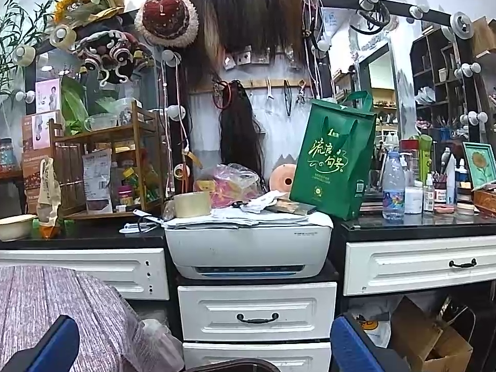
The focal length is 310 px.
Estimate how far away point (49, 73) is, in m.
1.139
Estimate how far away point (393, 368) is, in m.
0.075
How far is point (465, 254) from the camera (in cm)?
67.6
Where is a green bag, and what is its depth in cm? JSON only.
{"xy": [333, 163], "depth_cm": 77.9}
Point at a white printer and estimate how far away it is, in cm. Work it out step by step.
Pixel: (291, 248)
Opposite edges: (170, 253), (329, 244)
Size in the image = √((329 - 170)² + (253 - 244)²) = 159 px
Actual size ≈ 39.4 cm
Distance from the camera = focal length · actual size / size in the image = 310 · 39.4 / 159 = 76.8 cm
